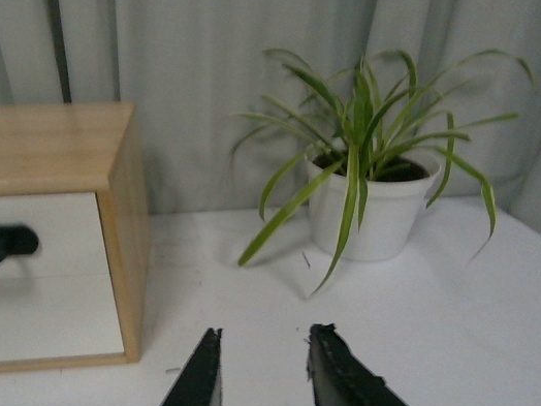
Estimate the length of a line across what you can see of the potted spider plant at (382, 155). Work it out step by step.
True span ≈ 28.6 cm
Opposite edges: (382, 52), (382, 258)
Span in the image = 258 - 52 = 206 px
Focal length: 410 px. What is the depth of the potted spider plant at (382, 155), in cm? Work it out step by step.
Distance from the camera = focal length * true span / span in the image = 410 * 28.6 / 206 = 56.9 cm
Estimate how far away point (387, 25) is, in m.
0.542
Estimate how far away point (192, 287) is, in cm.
54.8
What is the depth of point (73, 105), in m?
0.528
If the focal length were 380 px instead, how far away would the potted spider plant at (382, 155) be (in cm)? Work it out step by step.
Distance from the camera = focal length * true span / span in the image = 380 * 28.6 / 206 = 52.8 cm
